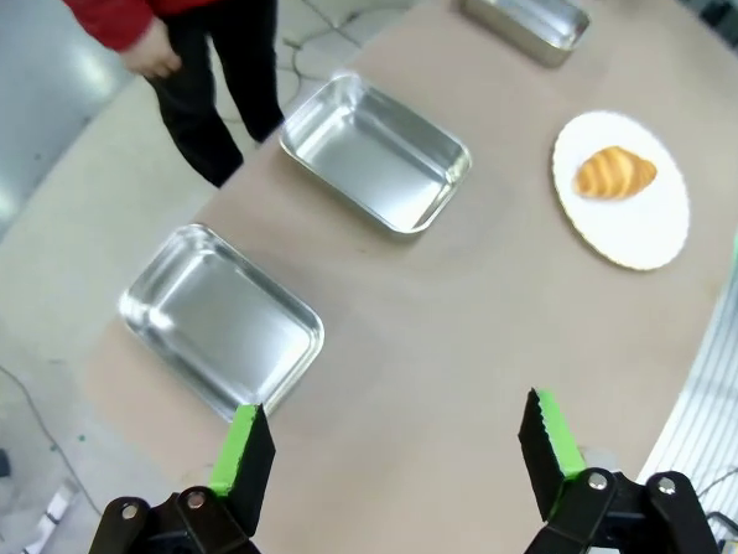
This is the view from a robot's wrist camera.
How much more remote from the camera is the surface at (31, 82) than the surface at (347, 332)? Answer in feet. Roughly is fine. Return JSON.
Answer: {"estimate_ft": 4}
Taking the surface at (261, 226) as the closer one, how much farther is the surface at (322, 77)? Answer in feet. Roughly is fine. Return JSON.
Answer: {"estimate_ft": 4}
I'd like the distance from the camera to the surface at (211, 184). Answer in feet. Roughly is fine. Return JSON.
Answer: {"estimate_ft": 4}
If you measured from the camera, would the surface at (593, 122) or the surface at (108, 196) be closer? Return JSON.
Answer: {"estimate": "surface at (593, 122)"}
